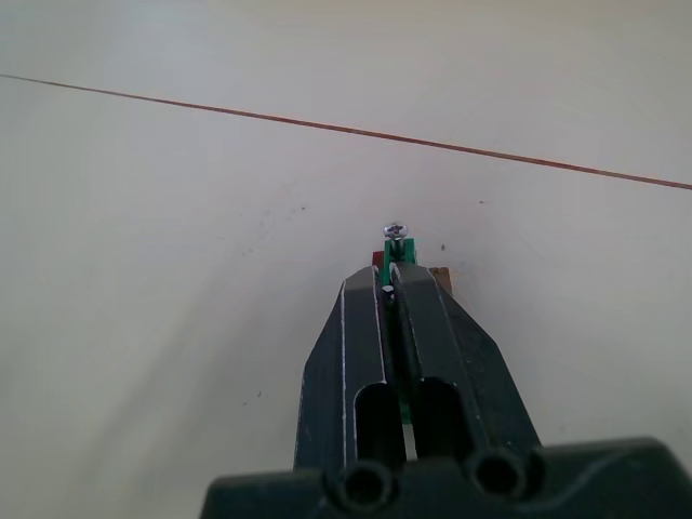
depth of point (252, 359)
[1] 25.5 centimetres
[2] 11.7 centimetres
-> 2
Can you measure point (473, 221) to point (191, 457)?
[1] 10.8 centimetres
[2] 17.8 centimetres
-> 1
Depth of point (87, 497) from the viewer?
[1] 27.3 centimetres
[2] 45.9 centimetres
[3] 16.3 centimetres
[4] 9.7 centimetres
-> 4
